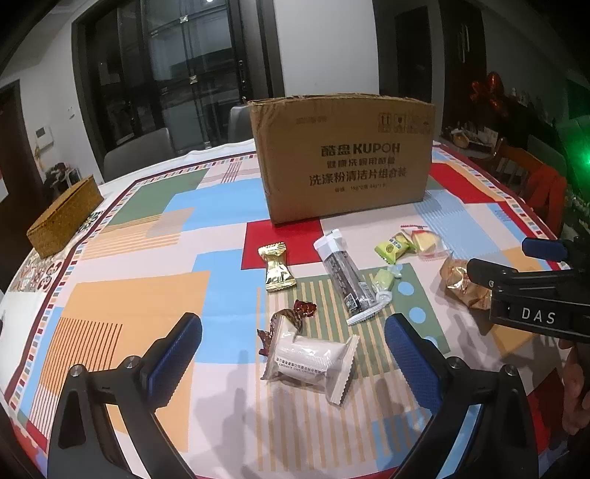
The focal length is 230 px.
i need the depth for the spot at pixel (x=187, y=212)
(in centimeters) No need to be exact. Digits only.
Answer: 35
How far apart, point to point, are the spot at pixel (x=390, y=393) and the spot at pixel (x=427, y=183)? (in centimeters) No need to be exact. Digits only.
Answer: 36
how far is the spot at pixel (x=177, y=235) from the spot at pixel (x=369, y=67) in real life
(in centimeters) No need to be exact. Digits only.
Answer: 145
